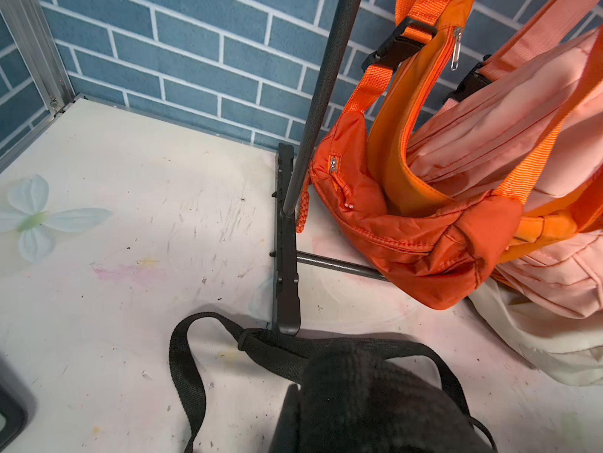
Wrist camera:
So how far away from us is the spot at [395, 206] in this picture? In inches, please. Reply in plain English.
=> Somewhere near 11.9 inches.
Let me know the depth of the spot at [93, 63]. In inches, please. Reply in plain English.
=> It's about 16.1 inches away.
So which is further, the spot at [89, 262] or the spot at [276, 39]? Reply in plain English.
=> The spot at [276, 39] is the farther one.
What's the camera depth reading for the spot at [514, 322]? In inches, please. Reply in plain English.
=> The camera is 12.2 inches from the spot at [514, 322].
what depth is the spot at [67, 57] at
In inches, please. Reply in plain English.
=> I'd say 15.8 inches.
